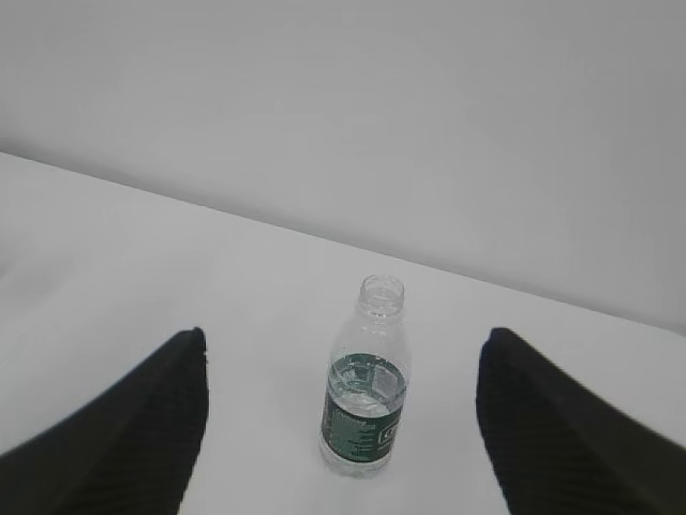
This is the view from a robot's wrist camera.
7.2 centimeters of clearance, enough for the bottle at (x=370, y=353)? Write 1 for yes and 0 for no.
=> 1
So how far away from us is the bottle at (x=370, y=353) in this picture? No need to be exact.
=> 36 centimeters
